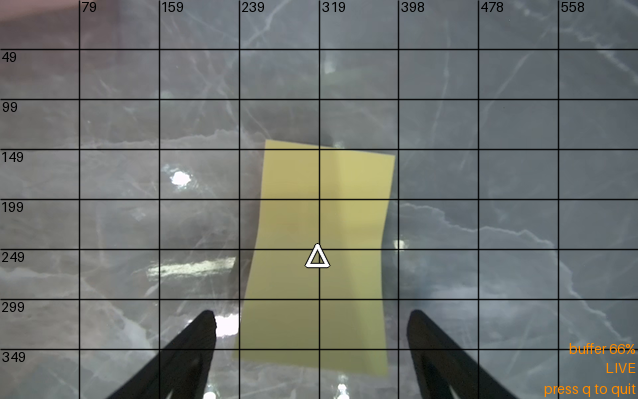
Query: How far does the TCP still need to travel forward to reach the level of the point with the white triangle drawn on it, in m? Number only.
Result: 0.009
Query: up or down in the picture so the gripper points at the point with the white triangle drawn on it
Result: up
